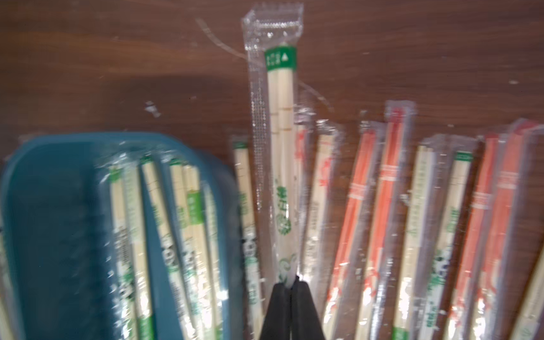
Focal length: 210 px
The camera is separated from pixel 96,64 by 22.5cm.
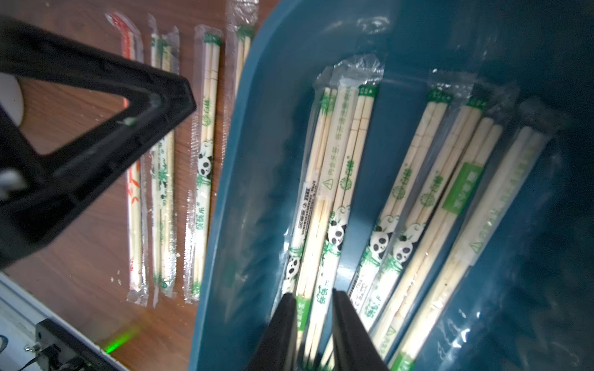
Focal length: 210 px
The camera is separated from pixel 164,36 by 18.6cm.
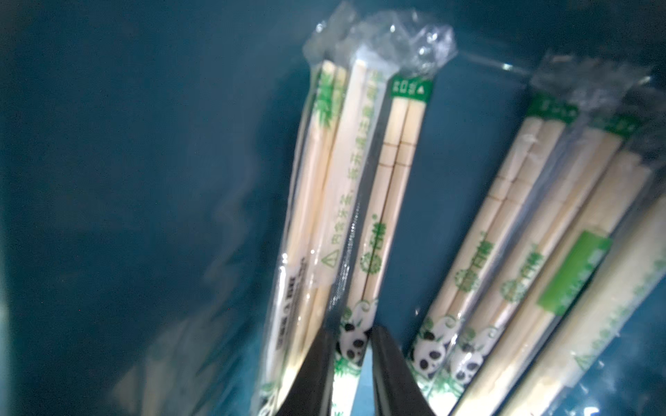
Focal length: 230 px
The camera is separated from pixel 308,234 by 8.8cm.
